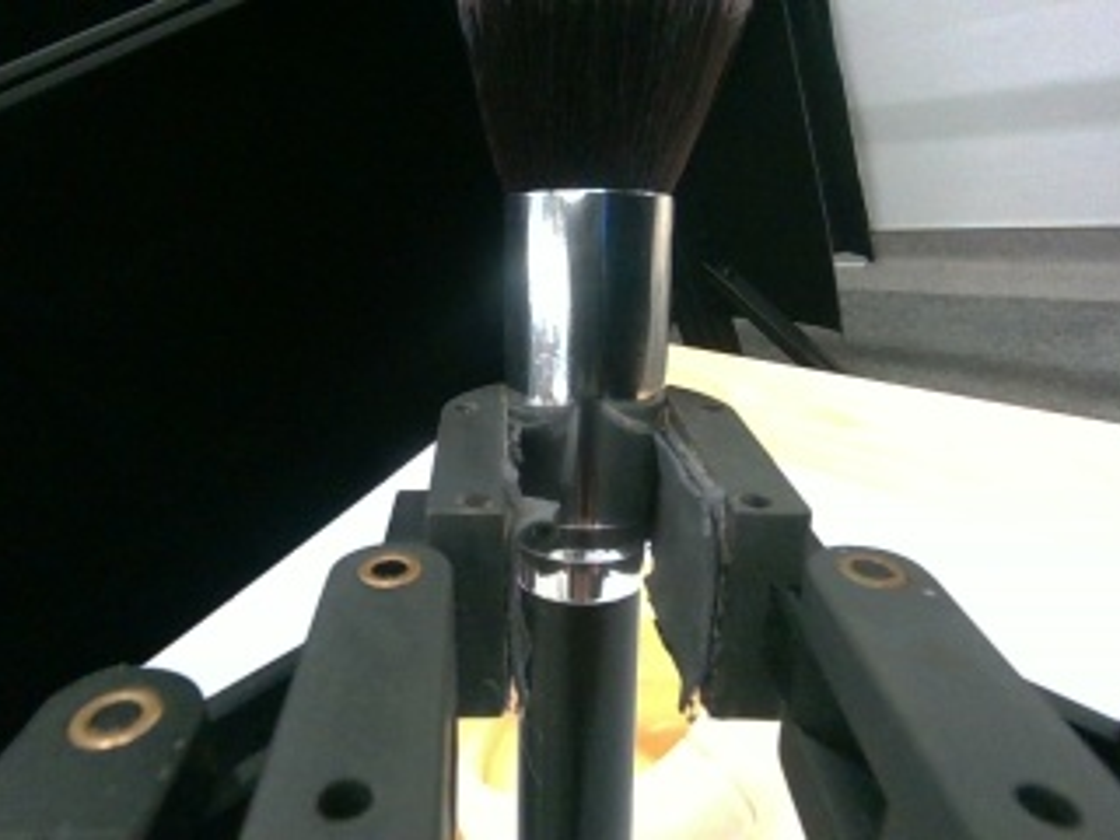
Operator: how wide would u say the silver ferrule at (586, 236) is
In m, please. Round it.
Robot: about 0.02 meters
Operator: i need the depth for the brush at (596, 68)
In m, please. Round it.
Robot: about 0.08 meters
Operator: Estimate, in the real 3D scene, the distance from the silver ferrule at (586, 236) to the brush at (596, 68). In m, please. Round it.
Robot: about 0.02 meters
